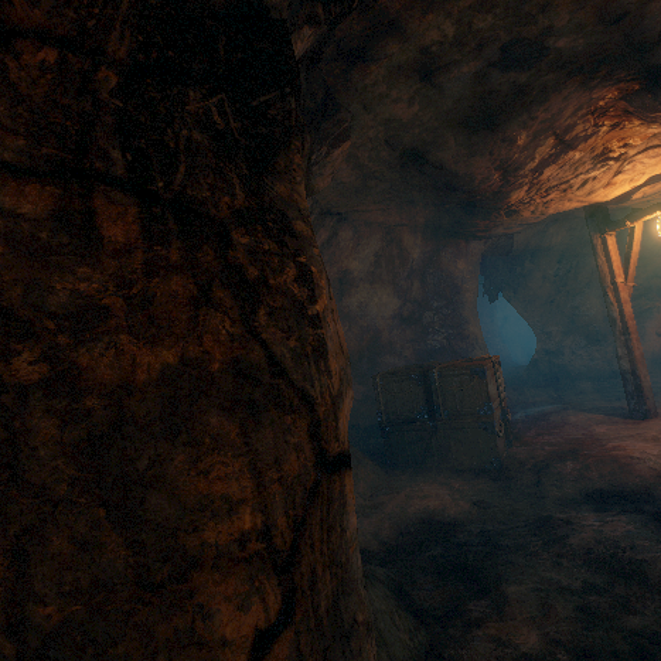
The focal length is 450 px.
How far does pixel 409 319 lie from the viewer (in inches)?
533

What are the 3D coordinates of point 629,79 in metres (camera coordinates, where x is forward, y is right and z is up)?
(5.33, 3.69, 3.10)

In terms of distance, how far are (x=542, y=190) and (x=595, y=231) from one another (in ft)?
10.3

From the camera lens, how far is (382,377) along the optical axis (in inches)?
340

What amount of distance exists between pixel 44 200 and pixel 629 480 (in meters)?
7.25

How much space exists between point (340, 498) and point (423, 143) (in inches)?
215

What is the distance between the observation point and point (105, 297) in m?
2.15

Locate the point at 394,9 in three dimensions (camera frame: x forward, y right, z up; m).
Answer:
(3.72, 0.56, 2.83)

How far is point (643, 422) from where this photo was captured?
30.7 ft

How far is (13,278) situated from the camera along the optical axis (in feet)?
6.68

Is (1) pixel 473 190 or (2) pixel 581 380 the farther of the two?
(2) pixel 581 380

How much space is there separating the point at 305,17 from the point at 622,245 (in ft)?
53.6

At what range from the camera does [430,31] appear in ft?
13.4

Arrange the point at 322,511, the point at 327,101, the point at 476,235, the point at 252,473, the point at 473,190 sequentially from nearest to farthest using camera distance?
the point at 252,473 → the point at 322,511 → the point at 327,101 → the point at 473,190 → the point at 476,235

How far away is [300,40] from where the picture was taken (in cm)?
342

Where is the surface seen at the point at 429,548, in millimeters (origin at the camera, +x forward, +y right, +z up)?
(5365, 1111, -2410)

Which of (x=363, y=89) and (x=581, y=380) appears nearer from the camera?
(x=363, y=89)

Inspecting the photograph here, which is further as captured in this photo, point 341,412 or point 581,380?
point 581,380

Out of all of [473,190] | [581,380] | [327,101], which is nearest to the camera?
[327,101]

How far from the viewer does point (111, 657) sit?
203 centimetres

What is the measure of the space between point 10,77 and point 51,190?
0.54m

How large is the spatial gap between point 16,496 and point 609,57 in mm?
6708

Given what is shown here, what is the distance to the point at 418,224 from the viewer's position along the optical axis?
11.5 m
